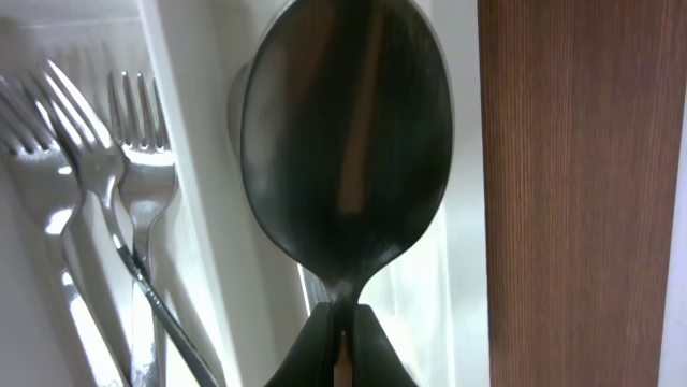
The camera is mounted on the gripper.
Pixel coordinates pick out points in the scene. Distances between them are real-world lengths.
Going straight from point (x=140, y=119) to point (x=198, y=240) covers 7 centimetres.
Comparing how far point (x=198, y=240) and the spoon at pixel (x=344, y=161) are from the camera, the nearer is the spoon at pixel (x=344, y=161).
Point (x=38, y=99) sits 15 centimetres from the camera.
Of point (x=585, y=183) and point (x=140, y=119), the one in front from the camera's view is point (x=140, y=119).
